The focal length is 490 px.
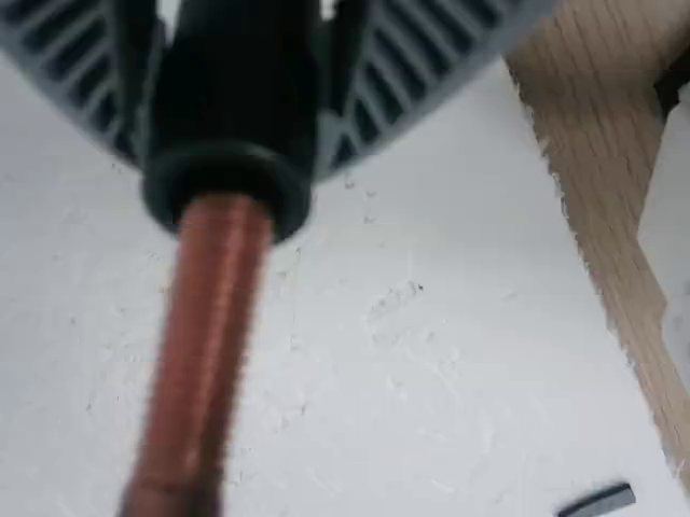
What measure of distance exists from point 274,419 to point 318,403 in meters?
0.02

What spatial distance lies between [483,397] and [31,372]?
0.782 ft

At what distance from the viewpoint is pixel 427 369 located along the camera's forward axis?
10.20 inches

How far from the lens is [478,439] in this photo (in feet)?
0.79

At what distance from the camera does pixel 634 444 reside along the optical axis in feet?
0.79

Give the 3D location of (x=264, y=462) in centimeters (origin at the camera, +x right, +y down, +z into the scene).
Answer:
(-3.6, 10.2, 23.7)

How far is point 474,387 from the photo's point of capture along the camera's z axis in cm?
25.4

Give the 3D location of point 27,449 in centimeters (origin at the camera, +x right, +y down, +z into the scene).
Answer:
(-15.5, 9.9, 24.3)

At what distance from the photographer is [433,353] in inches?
10.36

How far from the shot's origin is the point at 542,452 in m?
0.24

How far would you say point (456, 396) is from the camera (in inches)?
9.92

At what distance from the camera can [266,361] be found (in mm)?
261

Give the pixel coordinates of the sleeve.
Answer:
(233,120)

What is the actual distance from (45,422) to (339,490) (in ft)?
0.50
